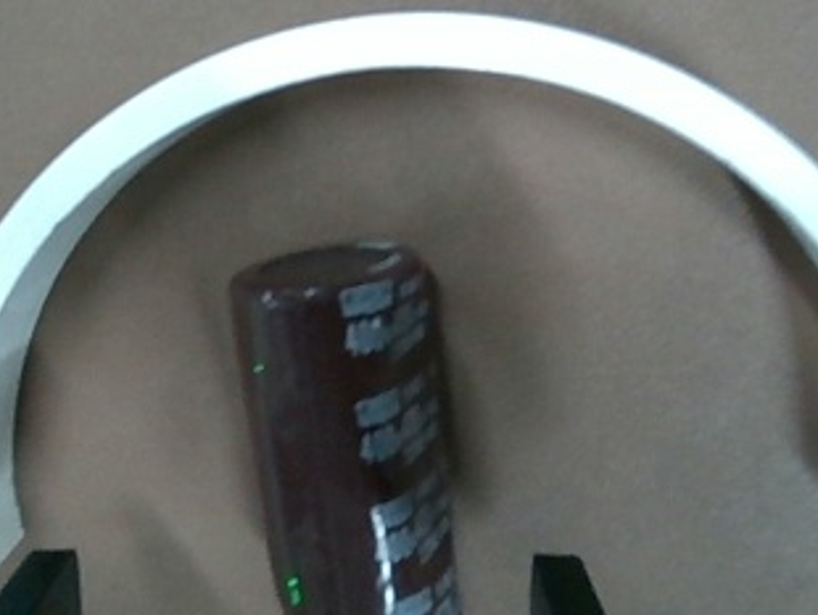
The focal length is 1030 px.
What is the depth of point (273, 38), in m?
0.15
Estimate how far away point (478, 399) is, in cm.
17.4
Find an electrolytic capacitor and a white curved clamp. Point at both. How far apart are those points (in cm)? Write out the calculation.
Electrolytic capacitor: pixel (354, 455), depth ≈ 14.8 cm
White curved clamp: pixel (465, 62), depth ≈ 14.6 cm
Gap across the image ≈ 5.9 cm
Depth gap = 14.8 - 14.6 = 0.2 cm
Straight-line distance = √(gap across the image² + depth gap²) = √(5.9² + 0.2²) = 5.9 cm
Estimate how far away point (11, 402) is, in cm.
18.0
